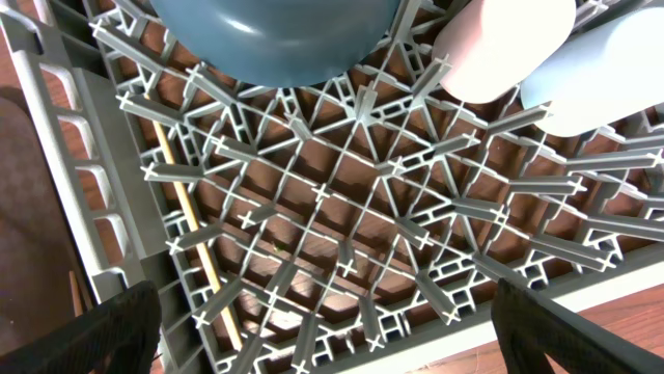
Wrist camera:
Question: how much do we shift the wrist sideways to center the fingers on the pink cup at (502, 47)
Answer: I'd say 10.8 centimetres right.

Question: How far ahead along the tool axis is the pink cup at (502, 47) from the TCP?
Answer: Still 15.6 centimetres.

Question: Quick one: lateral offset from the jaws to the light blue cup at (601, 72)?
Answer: Should be 16.9 centimetres right.

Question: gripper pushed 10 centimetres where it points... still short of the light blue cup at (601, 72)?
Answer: Yes

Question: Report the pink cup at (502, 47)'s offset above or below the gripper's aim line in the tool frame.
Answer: 6.3 centimetres up relative to the gripper axis.

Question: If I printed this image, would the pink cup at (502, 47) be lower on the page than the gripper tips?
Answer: No.

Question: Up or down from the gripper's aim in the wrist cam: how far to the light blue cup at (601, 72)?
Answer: That's 4.9 centimetres up, gripper frame.

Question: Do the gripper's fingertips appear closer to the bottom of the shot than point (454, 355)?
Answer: No.

